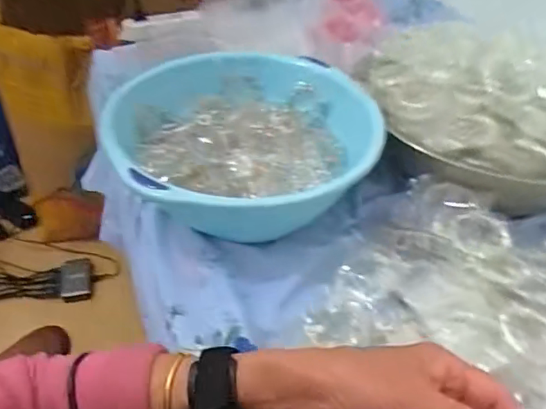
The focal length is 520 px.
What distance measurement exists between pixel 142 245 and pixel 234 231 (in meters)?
0.123

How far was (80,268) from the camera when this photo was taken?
1445 mm

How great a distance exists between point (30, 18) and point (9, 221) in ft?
2.098

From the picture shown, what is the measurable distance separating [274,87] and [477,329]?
0.393 metres

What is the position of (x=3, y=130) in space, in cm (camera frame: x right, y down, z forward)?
(-77.5, -21.4, 148.4)

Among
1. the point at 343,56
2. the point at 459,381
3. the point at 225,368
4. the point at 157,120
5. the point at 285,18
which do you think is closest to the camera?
the point at 459,381

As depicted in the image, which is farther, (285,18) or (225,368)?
(285,18)

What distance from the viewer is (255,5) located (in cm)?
93.6

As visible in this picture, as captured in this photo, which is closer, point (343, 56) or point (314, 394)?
point (314, 394)

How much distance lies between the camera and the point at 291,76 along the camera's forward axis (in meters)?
0.678

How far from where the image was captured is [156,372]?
14.14 inches

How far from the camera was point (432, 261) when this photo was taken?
538 millimetres

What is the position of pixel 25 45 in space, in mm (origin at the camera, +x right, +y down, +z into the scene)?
(-541, -348, 1125)

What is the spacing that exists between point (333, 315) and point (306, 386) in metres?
0.197

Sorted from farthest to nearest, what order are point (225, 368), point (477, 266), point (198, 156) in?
point (198, 156) → point (477, 266) → point (225, 368)

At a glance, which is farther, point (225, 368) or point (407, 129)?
point (407, 129)

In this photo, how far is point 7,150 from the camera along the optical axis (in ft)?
4.977

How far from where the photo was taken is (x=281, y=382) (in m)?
0.318

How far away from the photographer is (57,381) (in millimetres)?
352

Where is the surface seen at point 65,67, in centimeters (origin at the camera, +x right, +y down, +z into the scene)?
(-42.1, -27.9, 104.7)

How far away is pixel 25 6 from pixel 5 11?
7.0 cm

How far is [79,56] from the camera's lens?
99.0 cm

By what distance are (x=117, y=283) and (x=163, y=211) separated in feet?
3.016
